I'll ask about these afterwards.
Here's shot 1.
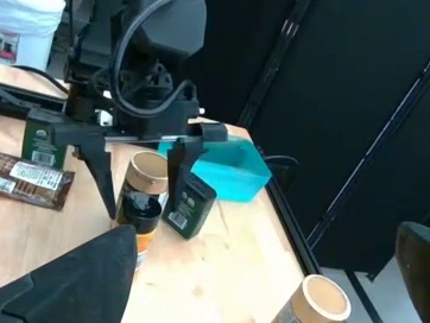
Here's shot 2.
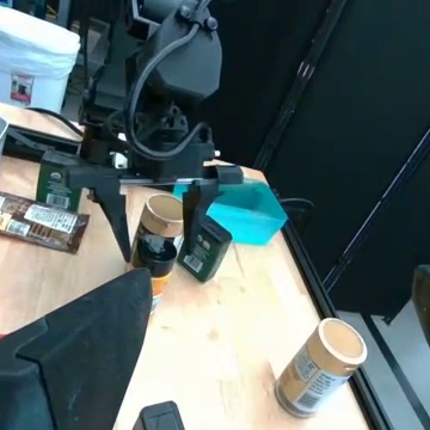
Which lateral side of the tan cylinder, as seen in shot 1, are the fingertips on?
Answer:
left
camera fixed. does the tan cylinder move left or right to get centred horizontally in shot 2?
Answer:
left
